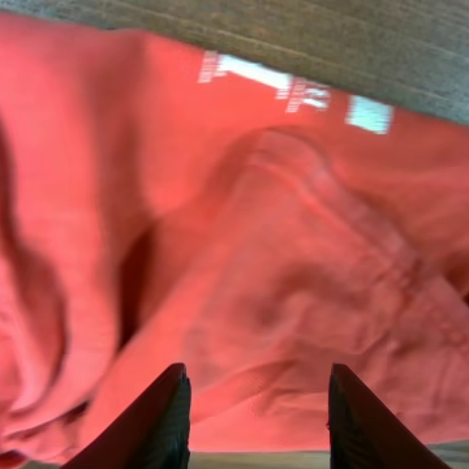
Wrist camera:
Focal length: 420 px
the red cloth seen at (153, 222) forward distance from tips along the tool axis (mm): 63
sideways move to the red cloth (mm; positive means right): -37
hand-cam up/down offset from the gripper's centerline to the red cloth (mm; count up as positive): 12
